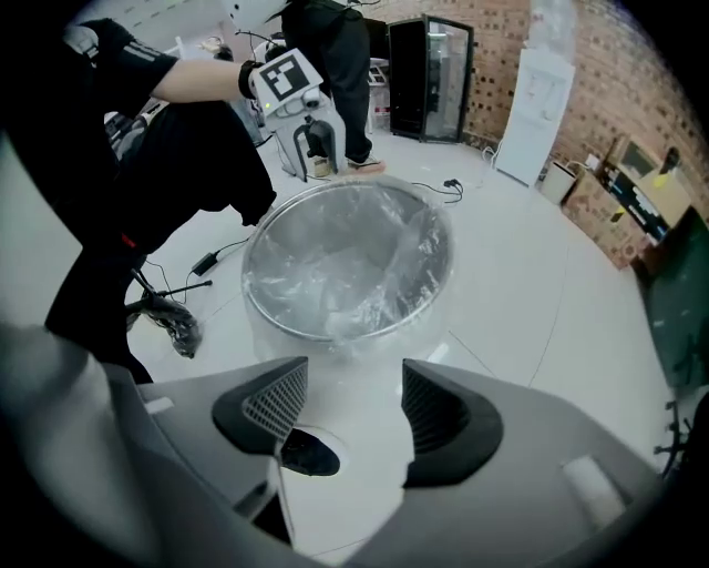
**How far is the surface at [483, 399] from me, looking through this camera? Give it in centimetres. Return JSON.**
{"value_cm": 4.9}

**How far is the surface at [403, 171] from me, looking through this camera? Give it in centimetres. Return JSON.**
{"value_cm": 84.8}

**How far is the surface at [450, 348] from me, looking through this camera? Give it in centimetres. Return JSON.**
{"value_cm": 36.2}

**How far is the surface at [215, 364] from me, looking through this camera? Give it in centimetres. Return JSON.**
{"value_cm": 39.2}

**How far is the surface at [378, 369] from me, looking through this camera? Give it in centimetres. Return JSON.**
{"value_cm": 36.0}

